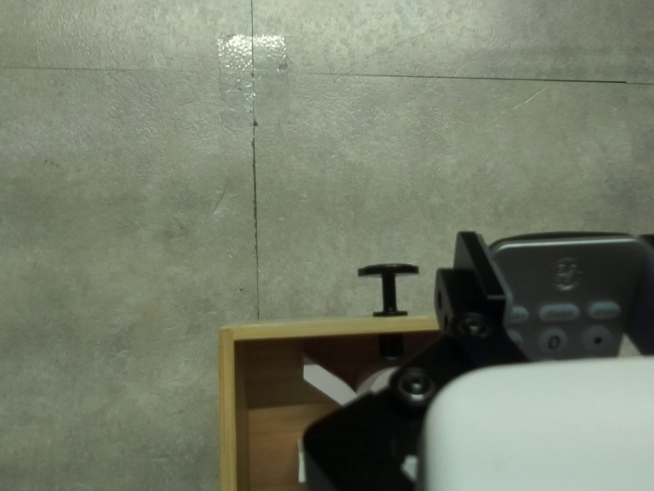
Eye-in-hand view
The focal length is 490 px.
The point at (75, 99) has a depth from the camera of 35.9 centimetres.
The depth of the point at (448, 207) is 37.6 centimetres.
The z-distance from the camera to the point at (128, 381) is 34.6 centimetres.
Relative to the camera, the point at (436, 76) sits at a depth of 38.4 centimetres.
